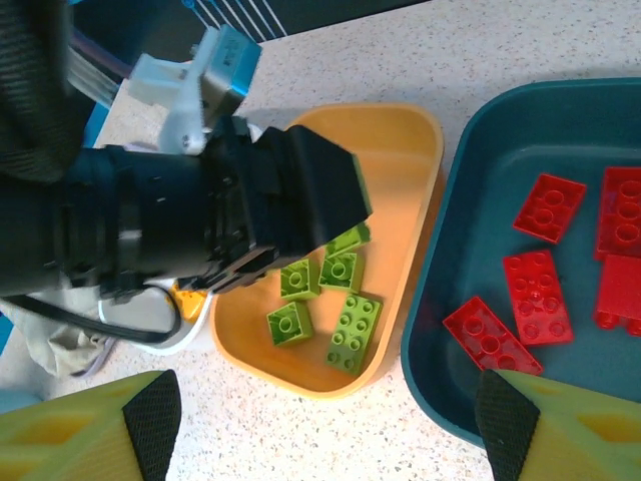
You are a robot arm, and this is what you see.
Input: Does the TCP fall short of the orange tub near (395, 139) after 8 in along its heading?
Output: Yes
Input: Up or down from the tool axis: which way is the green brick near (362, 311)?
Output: Move down.
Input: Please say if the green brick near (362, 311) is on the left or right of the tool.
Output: The answer is right.
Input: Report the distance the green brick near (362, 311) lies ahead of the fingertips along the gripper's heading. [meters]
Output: Estimated 0.205 m.
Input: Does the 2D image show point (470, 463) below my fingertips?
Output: Yes.
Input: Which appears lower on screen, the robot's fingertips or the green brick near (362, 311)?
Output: The robot's fingertips are lower in the 2D image.
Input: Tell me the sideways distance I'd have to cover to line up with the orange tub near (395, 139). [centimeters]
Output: About 6.5 cm right, I think.
